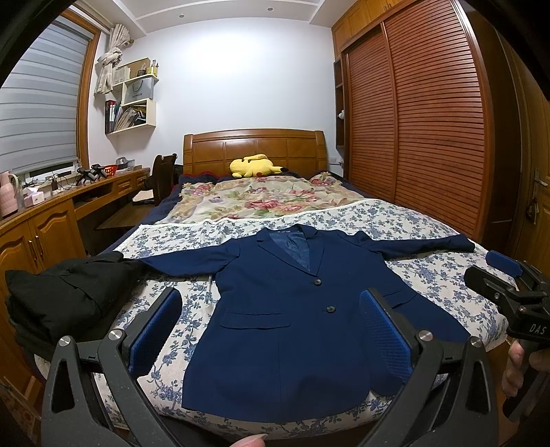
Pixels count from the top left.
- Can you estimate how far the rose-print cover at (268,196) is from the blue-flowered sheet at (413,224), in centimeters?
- 87.0cm.
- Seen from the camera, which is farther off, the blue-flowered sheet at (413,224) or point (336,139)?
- Point (336,139).
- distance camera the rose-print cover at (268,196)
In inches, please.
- 52.5in.
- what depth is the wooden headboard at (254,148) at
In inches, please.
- 71.2in.
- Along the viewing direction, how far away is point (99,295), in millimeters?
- 292mm.
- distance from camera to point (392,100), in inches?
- 37.4in.
